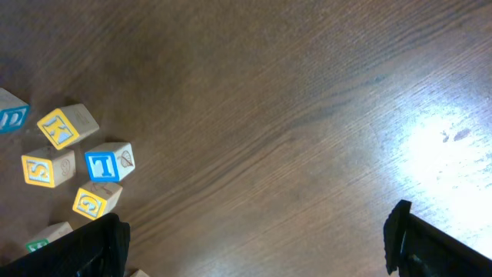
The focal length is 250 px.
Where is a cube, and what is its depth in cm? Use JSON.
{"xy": [110, 161], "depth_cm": 23.2}
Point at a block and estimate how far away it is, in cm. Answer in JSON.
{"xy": [69, 124], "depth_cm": 22.3}
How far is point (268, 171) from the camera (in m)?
0.256
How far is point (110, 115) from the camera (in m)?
0.252
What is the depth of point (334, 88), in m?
0.227
